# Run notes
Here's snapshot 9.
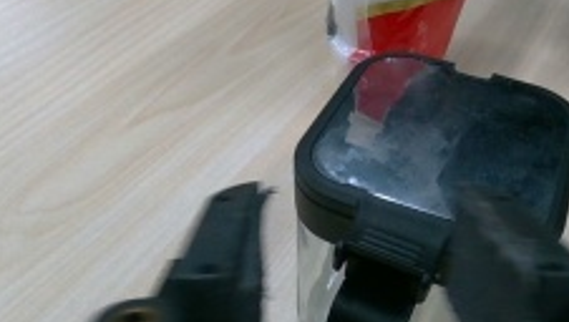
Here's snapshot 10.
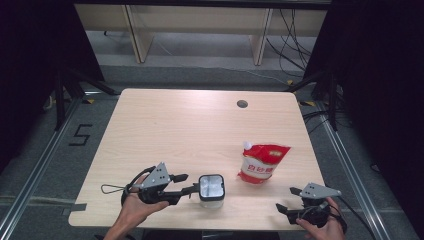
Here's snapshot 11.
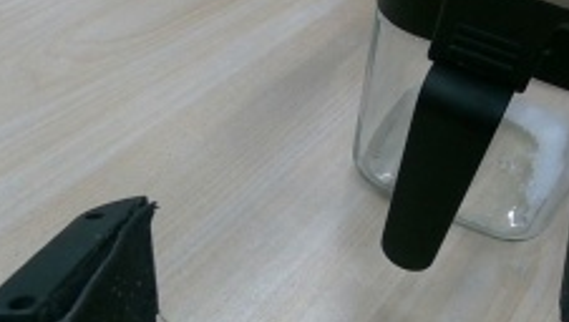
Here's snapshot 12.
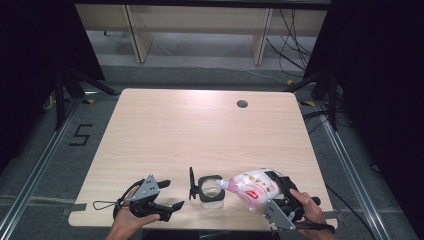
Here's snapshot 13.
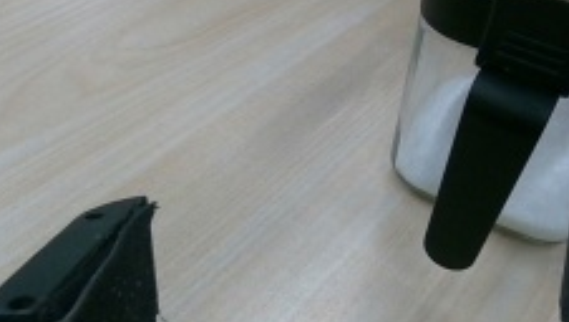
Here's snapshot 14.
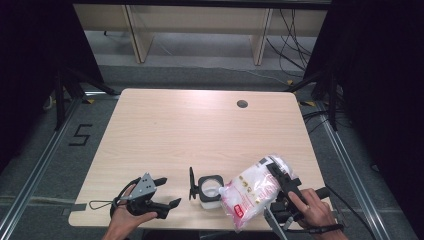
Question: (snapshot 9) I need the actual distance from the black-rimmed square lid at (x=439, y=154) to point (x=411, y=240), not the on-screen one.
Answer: 49 mm.

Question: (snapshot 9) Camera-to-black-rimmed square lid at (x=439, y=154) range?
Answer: 148 mm.

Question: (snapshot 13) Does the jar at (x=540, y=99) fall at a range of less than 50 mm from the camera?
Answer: Nope.

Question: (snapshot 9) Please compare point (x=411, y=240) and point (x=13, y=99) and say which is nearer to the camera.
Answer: Point (x=411, y=240).

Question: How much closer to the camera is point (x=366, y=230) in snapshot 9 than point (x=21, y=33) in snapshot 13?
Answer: 141 mm.

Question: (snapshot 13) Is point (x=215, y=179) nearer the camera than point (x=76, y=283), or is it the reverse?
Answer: Point (x=76, y=283).

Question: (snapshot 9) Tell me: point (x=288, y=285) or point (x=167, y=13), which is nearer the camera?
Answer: Point (x=288, y=285).

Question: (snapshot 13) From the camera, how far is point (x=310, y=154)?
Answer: 210 mm.

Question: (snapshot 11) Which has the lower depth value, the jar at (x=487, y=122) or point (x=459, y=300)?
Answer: The jar at (x=487, y=122).

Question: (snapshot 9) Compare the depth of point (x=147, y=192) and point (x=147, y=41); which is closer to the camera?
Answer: Point (x=147, y=192).

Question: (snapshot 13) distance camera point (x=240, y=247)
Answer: 181 mm.

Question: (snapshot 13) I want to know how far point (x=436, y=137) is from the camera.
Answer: 171 mm.

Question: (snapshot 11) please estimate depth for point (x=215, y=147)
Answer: 206 mm.

